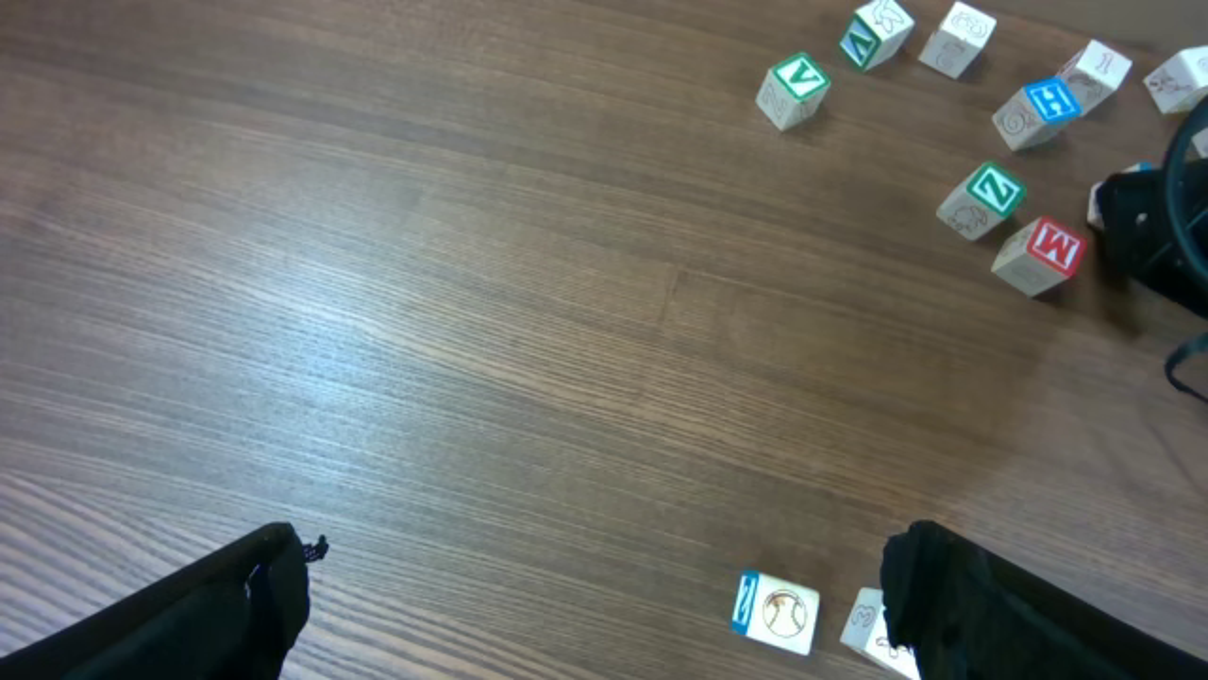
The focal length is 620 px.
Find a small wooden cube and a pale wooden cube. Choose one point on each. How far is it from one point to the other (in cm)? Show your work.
Small wooden cube: at (795, 87), depth ≈ 38.3 cm
Pale wooden cube: at (1042, 254), depth ≈ 35.4 cm
Difference in the image plane ≈ 17.4 cm
Depth difference = 38.3 - 35.4 = 2.9 cm
Distance = √(difference in the image plane² + depth difference²) = √(17.4² + 2.9²) = 17.6 cm
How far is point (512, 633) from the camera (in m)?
0.301
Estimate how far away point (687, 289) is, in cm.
36.6
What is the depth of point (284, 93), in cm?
39.1
